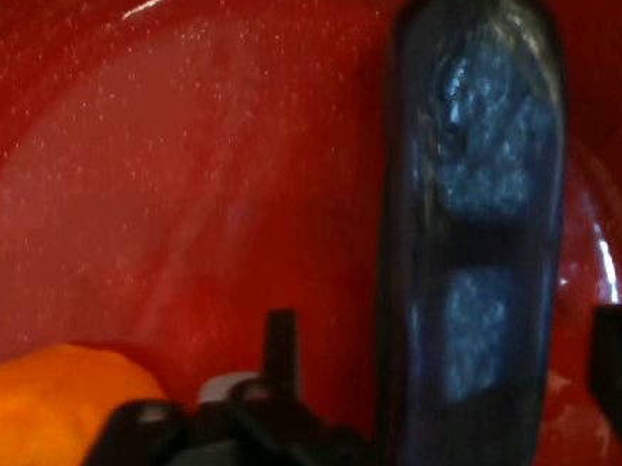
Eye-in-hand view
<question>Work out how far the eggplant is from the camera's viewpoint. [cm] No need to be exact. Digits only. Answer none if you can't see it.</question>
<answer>19</answer>
